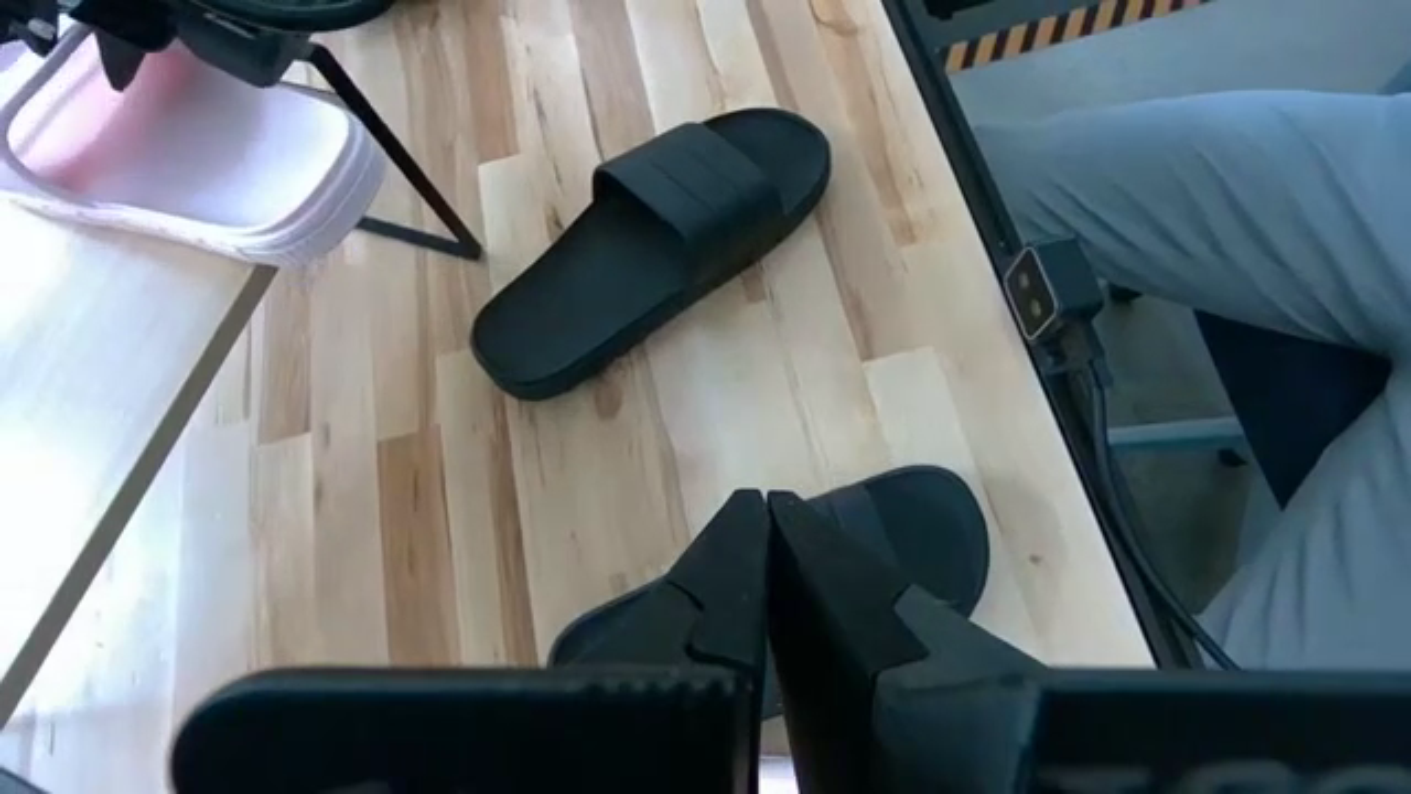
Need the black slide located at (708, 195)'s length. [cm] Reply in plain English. In real life, the black slide located at (708, 195) is about 25.6 cm long.
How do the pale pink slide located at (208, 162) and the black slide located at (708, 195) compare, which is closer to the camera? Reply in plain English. Of the pale pink slide located at (208, 162) and the black slide located at (708, 195), the one in front from the camera's view is the pale pink slide.
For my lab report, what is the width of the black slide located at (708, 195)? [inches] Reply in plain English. A gripper closing on the black slide located at (708, 195) needs an opening of about 3.8 in.
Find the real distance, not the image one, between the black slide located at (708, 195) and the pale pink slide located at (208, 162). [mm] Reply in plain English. From the black slide located at (708, 195) to the pale pink slide located at (208, 162) it is 246 mm.
